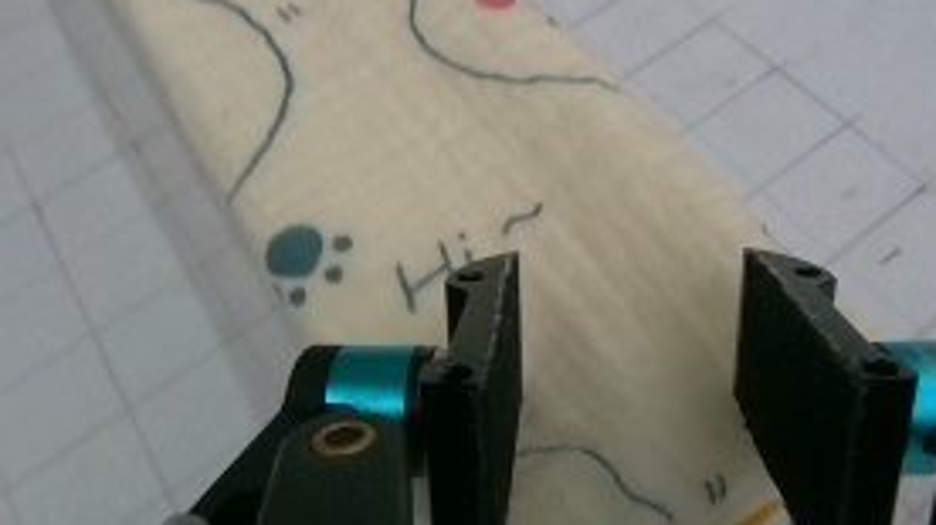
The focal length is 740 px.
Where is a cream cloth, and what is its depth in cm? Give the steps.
Pixel: (418, 137)
Endpoints: (283, 293), (619, 89)
Apparent span = sqrt((619 - 283)^2 + (293 - 89)^2) = 393 px
Physical span ≈ 6.5 cm
Distance from the camera = focal length * physical span / apparent span = 740 * 6.5 / 393 = 12.2 cm
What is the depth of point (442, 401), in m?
0.068
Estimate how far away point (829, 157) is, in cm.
14.3
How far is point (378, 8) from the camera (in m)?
0.142
